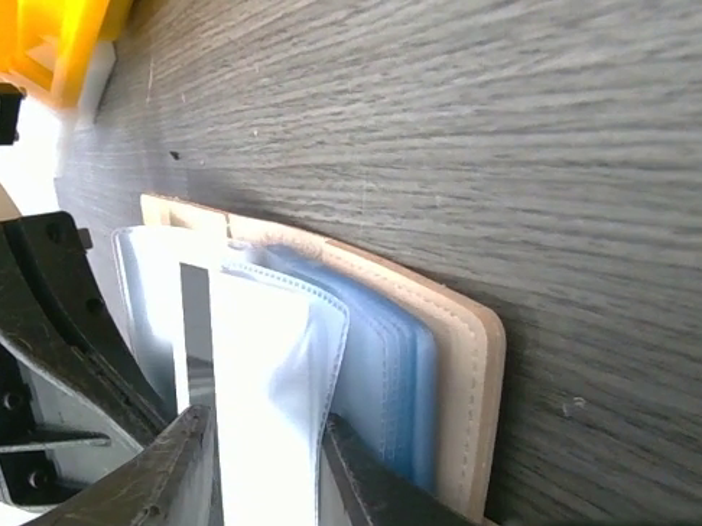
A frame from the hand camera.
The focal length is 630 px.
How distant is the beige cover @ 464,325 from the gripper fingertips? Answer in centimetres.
~6.2 centimetres

